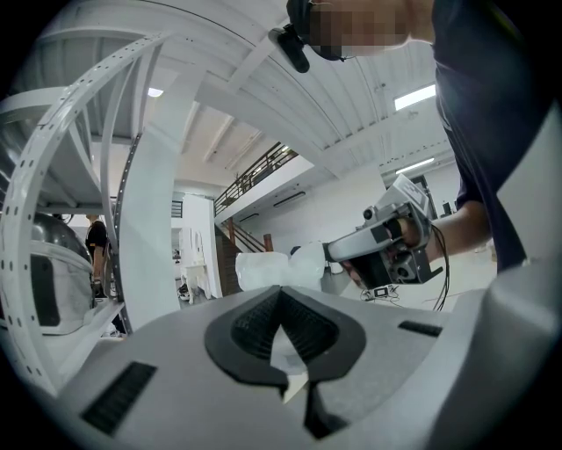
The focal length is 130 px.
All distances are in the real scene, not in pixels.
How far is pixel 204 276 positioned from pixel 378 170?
4.678 meters

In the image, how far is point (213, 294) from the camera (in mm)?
2180

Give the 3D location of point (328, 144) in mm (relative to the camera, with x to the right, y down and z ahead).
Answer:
(896, -1462, 2183)

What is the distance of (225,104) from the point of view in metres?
0.982

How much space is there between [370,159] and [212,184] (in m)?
6.439

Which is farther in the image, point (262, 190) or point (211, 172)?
point (211, 172)

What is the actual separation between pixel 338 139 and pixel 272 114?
1339mm

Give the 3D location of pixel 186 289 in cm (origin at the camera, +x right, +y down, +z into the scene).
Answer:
(-214.8, 152.4, 247.2)

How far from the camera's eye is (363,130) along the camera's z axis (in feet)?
5.956

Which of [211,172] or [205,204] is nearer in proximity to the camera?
[205,204]

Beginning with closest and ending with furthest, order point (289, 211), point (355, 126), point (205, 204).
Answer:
point (355, 126) → point (205, 204) → point (289, 211)

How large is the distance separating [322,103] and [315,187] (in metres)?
2.510

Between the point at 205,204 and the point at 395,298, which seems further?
the point at 205,204

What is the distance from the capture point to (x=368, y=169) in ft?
9.354

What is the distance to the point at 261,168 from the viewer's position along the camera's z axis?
393.9cm

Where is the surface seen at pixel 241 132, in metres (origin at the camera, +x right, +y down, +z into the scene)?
(-1.578, -3.620, 4.573)

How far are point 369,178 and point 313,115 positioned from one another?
221.7cm

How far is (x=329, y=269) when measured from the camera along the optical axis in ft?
10.881

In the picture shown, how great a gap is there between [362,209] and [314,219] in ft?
4.286

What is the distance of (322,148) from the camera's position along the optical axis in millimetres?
2276

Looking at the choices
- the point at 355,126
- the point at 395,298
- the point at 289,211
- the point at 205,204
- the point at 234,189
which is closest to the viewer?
the point at 395,298

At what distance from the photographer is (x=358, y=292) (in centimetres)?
207.3

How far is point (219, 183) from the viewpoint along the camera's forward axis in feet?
20.235
